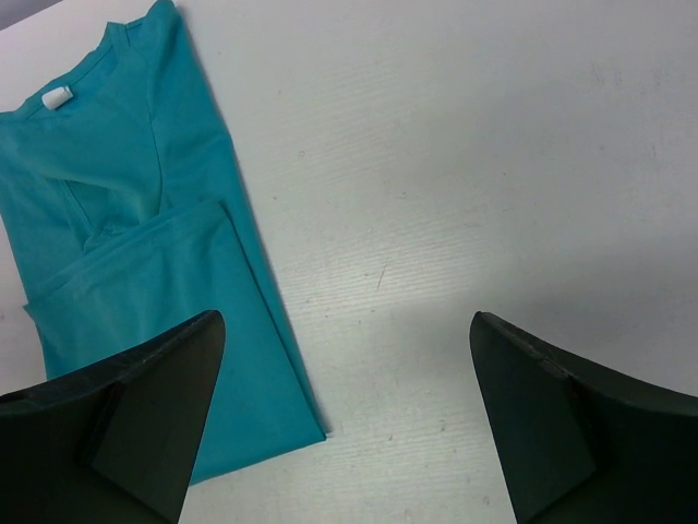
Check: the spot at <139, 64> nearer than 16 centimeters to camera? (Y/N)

N

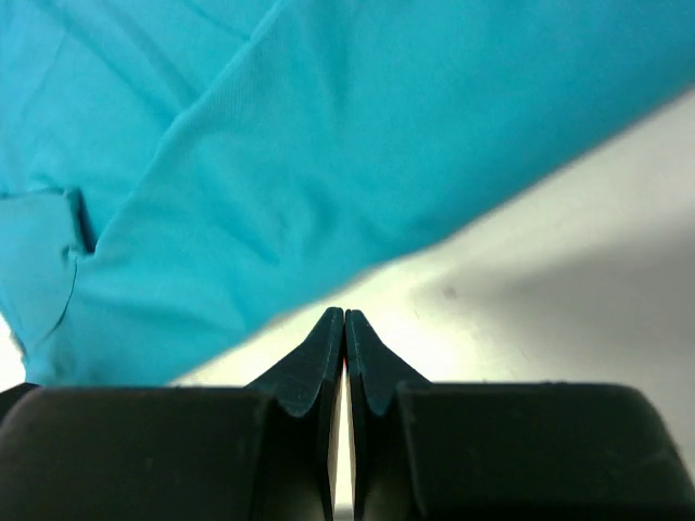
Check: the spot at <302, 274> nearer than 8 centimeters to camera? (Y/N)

N

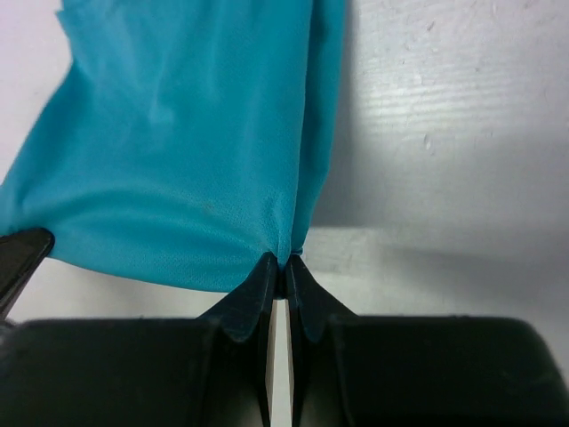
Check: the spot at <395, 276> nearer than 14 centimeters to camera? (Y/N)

N

